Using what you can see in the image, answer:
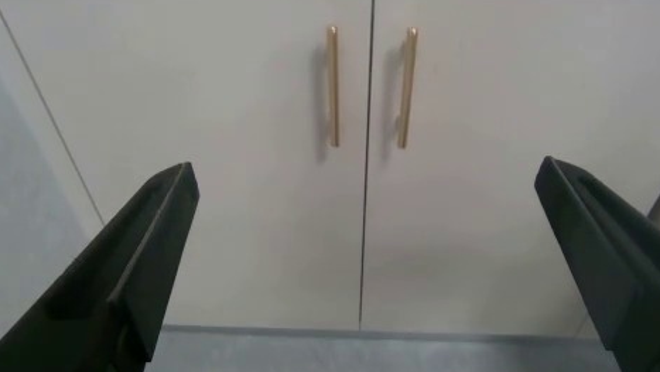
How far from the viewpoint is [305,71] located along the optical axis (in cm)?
52.7

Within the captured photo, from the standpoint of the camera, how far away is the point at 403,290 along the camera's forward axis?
78.6cm

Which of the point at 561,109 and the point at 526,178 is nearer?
the point at 561,109

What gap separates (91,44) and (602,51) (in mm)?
571

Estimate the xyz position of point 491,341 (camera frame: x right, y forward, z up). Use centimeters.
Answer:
(34.5, 95.3, -33.3)

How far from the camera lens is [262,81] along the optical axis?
53.7 centimetres

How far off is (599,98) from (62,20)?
61.7 centimetres

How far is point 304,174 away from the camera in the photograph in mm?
625

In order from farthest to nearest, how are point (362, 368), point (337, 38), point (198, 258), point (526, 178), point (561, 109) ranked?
point (362, 368) > point (198, 258) > point (526, 178) > point (561, 109) > point (337, 38)

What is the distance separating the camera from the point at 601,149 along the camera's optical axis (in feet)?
1.880

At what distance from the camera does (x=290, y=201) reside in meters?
0.659

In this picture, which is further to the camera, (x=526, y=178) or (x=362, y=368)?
(x=362, y=368)

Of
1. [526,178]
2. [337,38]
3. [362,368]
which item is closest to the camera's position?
[337,38]

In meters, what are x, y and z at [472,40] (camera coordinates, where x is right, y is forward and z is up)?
(0.155, 0.493, 0.157)

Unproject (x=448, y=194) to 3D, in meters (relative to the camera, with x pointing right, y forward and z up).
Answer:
(0.167, 0.638, -0.013)

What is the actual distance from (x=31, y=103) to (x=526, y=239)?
2.339ft

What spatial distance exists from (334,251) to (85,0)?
470 millimetres

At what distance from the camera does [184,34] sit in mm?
505

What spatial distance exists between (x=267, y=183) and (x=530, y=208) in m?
0.376

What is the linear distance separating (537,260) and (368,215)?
291 mm

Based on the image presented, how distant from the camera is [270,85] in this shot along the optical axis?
21.29 inches

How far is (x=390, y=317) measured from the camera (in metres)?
0.842

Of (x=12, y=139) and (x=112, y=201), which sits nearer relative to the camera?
(x=12, y=139)
